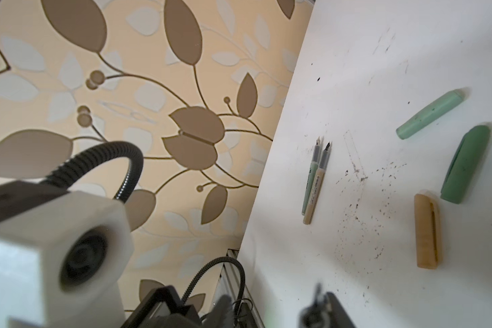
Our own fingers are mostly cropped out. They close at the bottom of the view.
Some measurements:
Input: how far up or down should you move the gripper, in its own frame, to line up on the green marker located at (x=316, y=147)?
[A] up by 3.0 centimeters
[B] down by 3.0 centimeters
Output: B
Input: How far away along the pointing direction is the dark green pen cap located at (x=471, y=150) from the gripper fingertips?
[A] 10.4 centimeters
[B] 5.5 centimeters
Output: A
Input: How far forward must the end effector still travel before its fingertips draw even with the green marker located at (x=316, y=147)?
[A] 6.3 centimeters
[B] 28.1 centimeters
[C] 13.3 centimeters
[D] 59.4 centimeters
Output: B
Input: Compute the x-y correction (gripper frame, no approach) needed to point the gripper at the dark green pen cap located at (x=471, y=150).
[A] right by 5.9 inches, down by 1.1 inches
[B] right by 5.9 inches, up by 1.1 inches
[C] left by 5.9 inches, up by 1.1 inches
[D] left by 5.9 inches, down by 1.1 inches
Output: B
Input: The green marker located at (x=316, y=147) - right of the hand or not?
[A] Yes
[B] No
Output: A
